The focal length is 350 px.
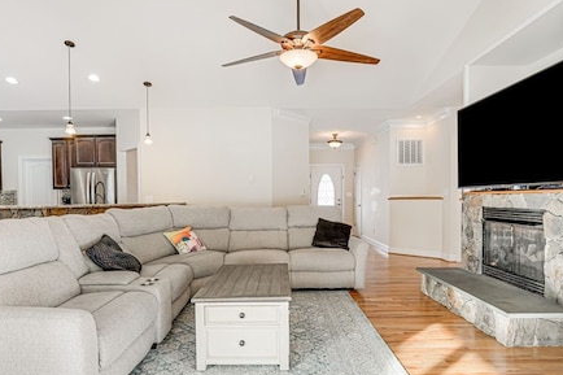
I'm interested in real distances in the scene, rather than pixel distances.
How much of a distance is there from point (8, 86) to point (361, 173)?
7577 millimetres

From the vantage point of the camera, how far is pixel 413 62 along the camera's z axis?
529cm

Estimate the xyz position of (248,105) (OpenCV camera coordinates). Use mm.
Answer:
(-598, -1441, 6357)

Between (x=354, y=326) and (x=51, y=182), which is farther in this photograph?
(x=51, y=182)

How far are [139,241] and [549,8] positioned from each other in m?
4.34

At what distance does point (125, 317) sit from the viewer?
199cm

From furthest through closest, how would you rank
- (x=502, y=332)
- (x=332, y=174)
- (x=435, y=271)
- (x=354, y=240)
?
(x=332, y=174)
(x=354, y=240)
(x=435, y=271)
(x=502, y=332)

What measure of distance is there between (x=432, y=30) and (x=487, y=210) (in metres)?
2.45

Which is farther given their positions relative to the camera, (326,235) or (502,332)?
(326,235)

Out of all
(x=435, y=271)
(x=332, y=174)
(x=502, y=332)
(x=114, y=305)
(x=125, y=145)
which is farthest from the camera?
(x=332, y=174)

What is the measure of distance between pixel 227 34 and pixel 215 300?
3.83 m

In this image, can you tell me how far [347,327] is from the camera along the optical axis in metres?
2.94

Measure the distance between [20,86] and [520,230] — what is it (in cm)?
720

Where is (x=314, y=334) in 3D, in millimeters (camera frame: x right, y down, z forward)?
(273, 1224, 2815)

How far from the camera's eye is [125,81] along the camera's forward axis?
570 centimetres

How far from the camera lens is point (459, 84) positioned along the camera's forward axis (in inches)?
193

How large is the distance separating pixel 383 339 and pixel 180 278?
1.84 meters

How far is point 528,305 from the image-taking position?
268cm

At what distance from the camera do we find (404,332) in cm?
285

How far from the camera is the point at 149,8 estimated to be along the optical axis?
444cm

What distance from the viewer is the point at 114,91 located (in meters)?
5.90

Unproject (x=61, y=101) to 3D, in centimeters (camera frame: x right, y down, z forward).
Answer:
(-377, -144, 603)

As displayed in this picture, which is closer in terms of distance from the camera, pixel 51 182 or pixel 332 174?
pixel 51 182
